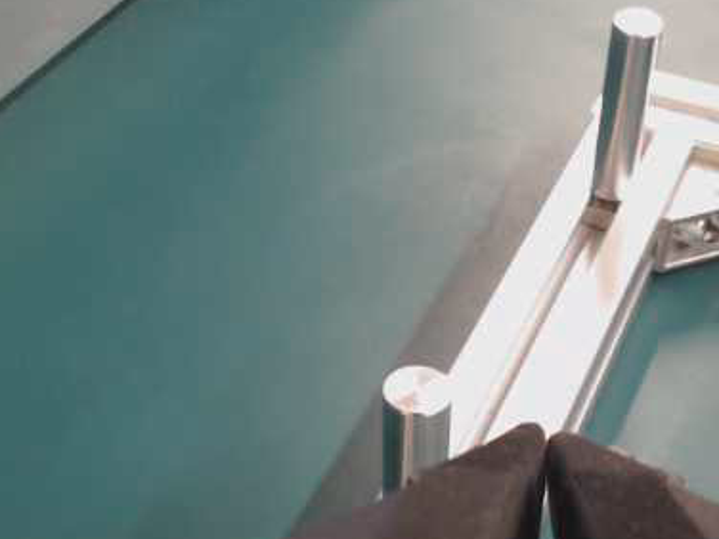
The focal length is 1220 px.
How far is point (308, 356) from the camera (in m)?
0.32
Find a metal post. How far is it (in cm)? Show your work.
Pixel: (413, 390)
Edge pixels: (383, 429), (450, 429)
Span in pixels = 450 - 383 = 67 px
Physical span: about 1.1 cm
Distance from the camera = focal length * physical span / span in pixels = 1220 * 1.1 / 67 = 20.0 cm
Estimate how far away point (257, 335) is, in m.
0.33
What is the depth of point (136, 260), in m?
0.35
